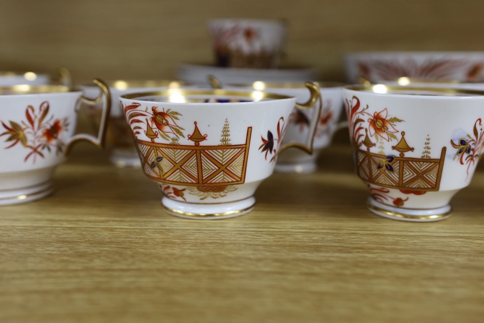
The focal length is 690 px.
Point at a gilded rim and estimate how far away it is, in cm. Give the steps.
Position in the image: (203, 93)
Edges: (121, 96), (292, 97)
Apparent span = √((292 − 121)² + (97 − 96)²) = 171 px
Physical span ≈ 10.4 cm
Distance from the camera = focal length × physical span / apparent span = 690 × 10.4 / 171 = 42.0 cm
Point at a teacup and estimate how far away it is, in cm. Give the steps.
Position in the image: (210, 146)
Edges: (139, 151), (312, 134)
Apparent span = √((312 − 139)² + (151 − 134)²) = 174 px
Physical span ≈ 9.2 cm
Distance from the camera = focal length × physical span / apparent span = 690 × 9.2 / 174 = 36.5 cm
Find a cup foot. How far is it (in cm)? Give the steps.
Position in the image: (207, 208)
Edges: (164, 208), (253, 208)
Apparent span = 253 − 164 = 89 px
Physical span ≈ 4.9 cm
Distance from the camera = focal length × physical span / apparent span = 690 × 4.9 / 89 = 38.0 cm
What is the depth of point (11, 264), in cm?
32.1
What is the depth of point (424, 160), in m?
0.358
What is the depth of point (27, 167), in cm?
38.9
